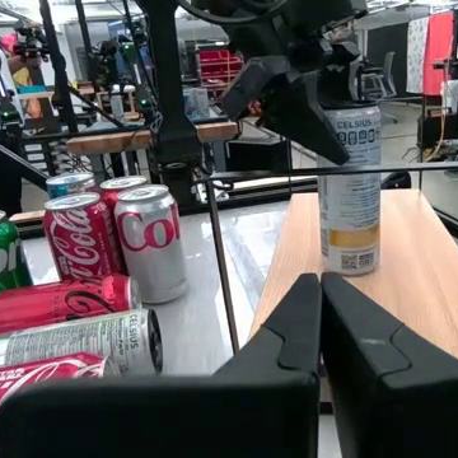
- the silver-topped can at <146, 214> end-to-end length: 13.0 cm
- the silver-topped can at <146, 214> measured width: 6.0 cm
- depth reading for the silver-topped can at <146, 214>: 42.8 cm
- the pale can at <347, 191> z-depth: 34.6 cm
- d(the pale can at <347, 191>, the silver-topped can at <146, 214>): 21.1 cm
